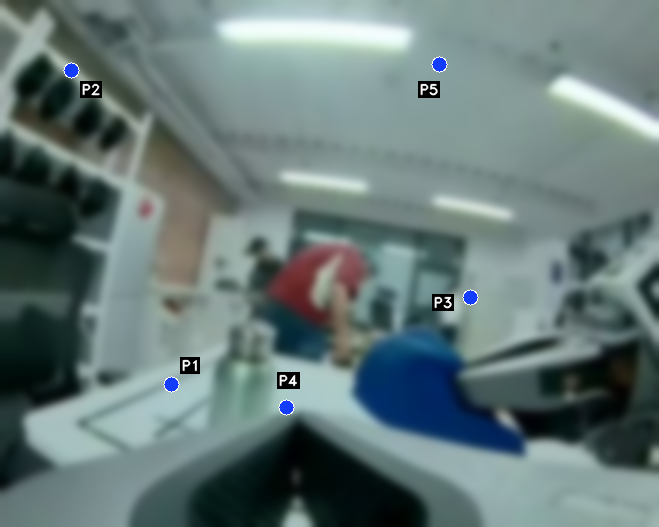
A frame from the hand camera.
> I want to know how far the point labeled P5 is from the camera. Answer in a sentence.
It's 2.07 m away.
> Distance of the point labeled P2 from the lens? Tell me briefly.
1.00 m from the camera.
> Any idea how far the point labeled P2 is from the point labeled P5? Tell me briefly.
Just about 2.55 m.
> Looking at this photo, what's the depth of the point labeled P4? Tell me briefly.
0.43 m.
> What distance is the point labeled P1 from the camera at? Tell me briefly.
Roughly 0.40 m from the viewpoint.
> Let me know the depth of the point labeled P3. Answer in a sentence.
I'd estimate 4.97 m.
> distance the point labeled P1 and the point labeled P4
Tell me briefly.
Around 0.19 m, point to point.
